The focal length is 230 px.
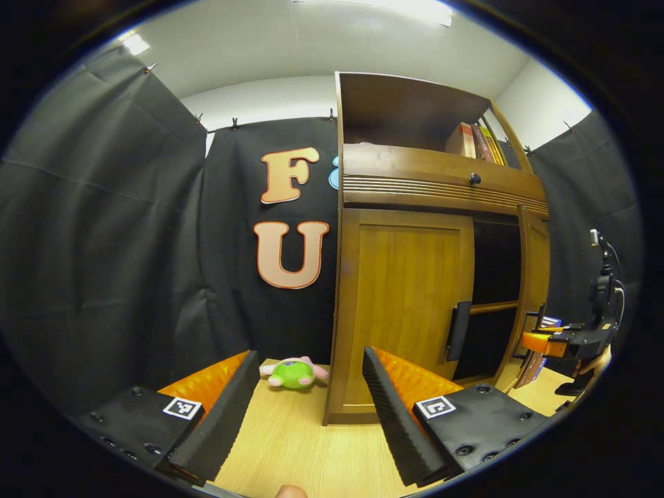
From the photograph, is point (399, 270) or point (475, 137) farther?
point (475, 137)

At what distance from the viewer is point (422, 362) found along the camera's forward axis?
37.7cm

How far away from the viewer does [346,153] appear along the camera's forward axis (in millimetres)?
410

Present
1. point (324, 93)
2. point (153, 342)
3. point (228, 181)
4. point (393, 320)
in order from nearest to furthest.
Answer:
point (393, 320) < point (153, 342) < point (228, 181) < point (324, 93)

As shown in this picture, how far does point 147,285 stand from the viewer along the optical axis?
51.7cm

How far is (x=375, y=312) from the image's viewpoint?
38.7 cm

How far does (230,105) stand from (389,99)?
3.505ft

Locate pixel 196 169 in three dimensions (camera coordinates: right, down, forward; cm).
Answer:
(-62.6, -43.1, 83.5)

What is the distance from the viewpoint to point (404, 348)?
38.1 cm

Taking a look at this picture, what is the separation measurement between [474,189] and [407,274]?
0.848 ft

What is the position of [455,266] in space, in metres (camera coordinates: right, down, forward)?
(0.247, 0.038, 0.391)

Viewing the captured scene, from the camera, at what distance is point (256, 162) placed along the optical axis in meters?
0.97

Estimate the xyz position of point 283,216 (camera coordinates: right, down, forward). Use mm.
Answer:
(-207, -160, 936)

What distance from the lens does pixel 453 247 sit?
1.291 ft

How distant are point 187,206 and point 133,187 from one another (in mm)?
334

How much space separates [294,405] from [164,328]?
0.54m

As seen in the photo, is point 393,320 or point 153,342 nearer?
point 393,320

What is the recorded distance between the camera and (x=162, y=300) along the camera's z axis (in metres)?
0.60

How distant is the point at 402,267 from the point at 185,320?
808 mm

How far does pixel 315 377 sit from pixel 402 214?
2.254 feet

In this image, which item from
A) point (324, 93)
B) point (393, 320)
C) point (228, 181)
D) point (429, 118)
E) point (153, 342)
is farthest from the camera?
point (324, 93)

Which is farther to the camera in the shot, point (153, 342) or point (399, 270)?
point (153, 342)

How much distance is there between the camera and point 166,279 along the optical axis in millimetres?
629
